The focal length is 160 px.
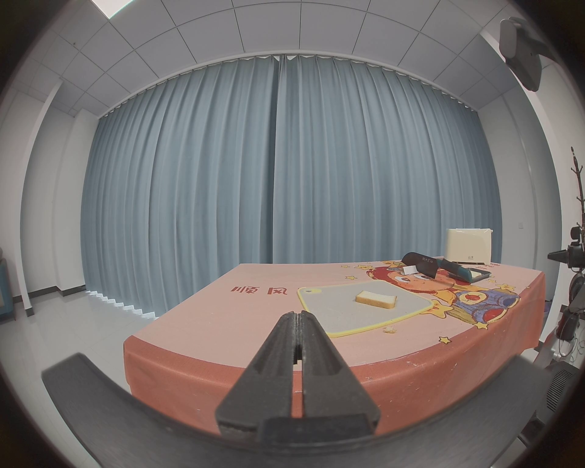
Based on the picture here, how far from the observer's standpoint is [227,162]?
1187mm

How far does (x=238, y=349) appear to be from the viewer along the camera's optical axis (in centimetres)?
17.2

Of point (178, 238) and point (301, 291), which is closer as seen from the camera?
point (301, 291)

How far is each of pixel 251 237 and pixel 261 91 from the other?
1356 mm

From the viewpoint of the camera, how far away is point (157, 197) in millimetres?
1188

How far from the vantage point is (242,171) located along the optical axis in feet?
3.878

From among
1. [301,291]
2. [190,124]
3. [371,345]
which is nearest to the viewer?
[371,345]

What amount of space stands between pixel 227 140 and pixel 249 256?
3.301ft

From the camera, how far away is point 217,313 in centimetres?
26.0

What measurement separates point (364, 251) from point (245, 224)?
95.7cm

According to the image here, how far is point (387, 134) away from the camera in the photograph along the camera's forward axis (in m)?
1.170

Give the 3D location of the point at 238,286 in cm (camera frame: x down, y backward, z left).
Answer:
(14.3, -41.1, 14.7)

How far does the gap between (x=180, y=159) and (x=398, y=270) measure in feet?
5.708

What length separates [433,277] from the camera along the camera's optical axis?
1.272 ft

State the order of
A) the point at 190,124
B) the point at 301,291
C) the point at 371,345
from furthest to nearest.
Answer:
the point at 190,124
the point at 301,291
the point at 371,345

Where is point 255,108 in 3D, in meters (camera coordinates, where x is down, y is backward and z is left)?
(-1.120, -1.169, 0.326)

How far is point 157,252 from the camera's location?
1203 mm

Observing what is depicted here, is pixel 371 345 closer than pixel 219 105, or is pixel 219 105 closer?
pixel 371 345

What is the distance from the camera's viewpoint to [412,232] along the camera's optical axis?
3.975ft

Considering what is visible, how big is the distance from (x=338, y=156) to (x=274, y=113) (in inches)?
26.62

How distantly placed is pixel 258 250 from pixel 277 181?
0.537 metres

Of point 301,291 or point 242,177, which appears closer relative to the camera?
point 301,291

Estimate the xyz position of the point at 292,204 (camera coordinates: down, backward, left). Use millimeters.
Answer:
(-228, -1209, 3)
